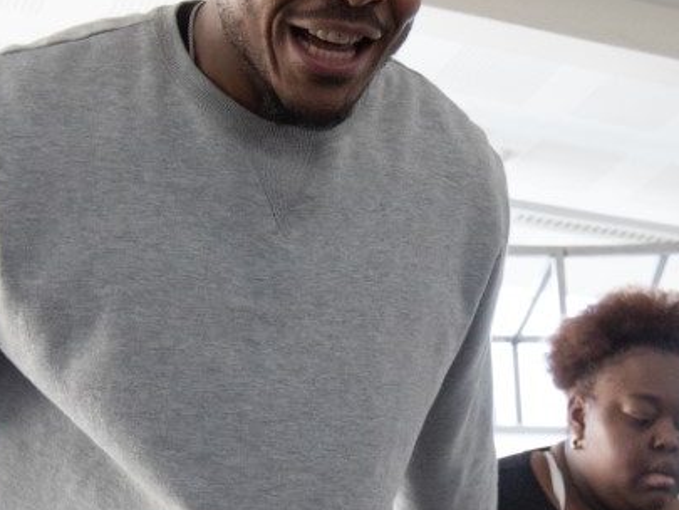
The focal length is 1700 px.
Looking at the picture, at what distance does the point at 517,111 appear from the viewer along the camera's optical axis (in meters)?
7.54

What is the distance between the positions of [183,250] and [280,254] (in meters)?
0.07

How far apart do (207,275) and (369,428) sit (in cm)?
15

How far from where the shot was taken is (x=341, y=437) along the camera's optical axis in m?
1.10

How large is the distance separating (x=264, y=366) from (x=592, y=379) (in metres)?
1.50

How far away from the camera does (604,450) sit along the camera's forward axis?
2412mm

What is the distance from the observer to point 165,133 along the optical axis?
3.71 ft

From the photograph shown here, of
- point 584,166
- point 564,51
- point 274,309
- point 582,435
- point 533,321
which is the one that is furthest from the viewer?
point 533,321

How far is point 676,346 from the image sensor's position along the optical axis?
101 inches

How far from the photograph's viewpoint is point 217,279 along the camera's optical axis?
1094 mm

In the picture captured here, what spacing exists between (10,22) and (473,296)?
5650mm

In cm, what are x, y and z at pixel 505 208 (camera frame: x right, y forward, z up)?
(12, 127, 3)

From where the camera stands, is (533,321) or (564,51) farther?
(533,321)

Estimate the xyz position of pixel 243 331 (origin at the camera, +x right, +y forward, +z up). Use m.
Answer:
(-0.06, 1.09, -0.05)

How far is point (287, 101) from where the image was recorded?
113 cm

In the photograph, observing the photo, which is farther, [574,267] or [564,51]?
[574,267]

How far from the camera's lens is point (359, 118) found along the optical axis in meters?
1.22

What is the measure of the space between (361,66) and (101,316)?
0.24 m

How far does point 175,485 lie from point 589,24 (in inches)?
223

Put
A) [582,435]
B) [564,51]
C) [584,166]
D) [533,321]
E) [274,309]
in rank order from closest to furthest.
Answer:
[274,309], [582,435], [564,51], [584,166], [533,321]

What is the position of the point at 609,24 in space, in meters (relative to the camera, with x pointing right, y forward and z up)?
(1.04, 6.57, 0.88)

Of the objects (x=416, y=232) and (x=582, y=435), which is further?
(x=582, y=435)

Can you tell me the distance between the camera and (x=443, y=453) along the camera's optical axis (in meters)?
1.34
